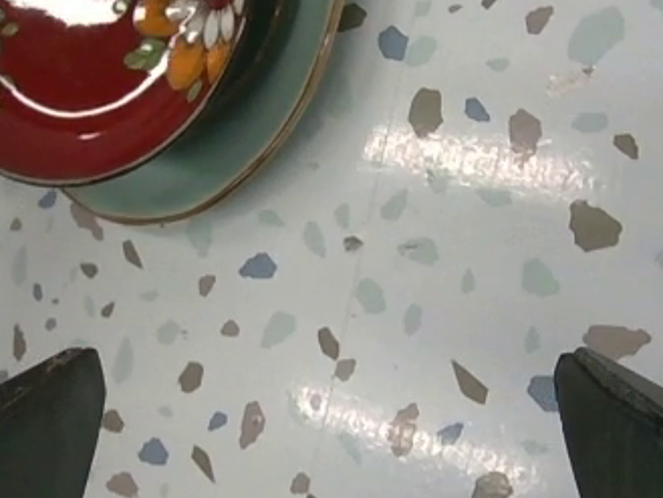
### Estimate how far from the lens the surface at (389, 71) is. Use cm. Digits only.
31.2

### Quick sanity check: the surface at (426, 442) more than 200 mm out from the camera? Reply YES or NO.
YES

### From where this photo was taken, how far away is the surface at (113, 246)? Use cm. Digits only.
38.9

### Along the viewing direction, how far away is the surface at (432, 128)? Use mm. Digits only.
300

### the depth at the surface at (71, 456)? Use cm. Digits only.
13.2

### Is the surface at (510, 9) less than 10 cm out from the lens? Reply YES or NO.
NO

